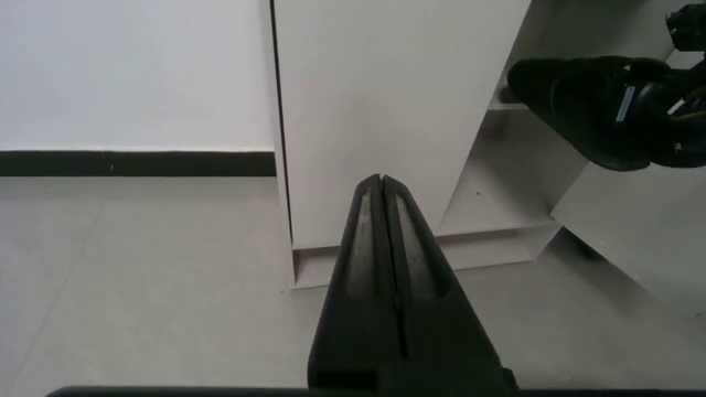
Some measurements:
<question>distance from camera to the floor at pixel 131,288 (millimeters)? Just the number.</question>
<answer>529</answer>
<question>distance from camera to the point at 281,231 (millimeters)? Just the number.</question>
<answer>605</answer>
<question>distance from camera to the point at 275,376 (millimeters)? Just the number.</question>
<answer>471</answer>
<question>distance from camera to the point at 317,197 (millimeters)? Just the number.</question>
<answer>384</answer>
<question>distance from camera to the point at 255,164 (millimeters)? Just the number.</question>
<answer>657</answer>
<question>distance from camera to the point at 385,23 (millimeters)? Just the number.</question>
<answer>268</answer>
